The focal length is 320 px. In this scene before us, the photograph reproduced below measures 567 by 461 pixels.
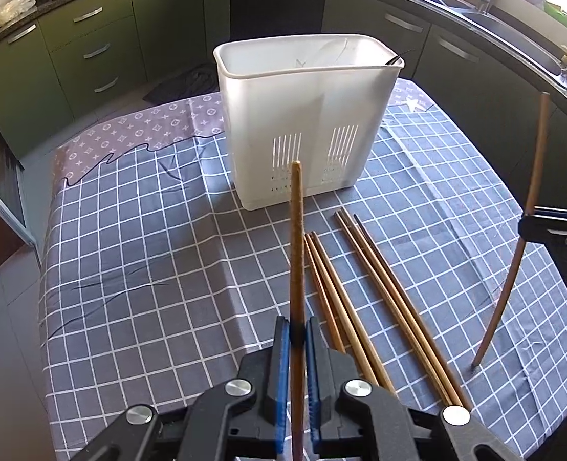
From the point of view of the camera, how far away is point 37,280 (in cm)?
98.4

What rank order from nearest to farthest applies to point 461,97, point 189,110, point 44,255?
point 44,255, point 189,110, point 461,97

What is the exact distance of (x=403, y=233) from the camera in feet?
1.041

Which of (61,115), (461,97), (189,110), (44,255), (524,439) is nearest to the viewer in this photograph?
(524,439)

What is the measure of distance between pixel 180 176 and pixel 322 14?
0.955m

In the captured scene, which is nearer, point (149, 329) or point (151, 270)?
point (149, 329)

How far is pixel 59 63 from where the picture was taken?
1.084 metres

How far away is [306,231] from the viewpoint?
12.30 inches

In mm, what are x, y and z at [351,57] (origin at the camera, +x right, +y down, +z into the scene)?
(61, -159, 254)

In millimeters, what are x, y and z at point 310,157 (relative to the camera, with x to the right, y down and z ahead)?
(24, -66, 279)

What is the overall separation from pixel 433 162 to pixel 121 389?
44.2cm

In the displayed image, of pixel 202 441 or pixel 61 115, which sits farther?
pixel 61 115

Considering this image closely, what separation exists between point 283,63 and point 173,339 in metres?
0.253

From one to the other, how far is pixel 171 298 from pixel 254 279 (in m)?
0.079

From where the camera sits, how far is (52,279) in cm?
26.7

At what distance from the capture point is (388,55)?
9.09 inches

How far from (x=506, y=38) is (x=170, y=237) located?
1225 mm

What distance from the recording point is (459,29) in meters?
0.608

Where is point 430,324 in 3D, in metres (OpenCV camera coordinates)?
(0.138, 0.087, 0.263)

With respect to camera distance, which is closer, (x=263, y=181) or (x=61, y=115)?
(x=263, y=181)

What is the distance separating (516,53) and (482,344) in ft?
2.547

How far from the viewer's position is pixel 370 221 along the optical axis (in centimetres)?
32.3

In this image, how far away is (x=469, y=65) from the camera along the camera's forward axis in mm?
653
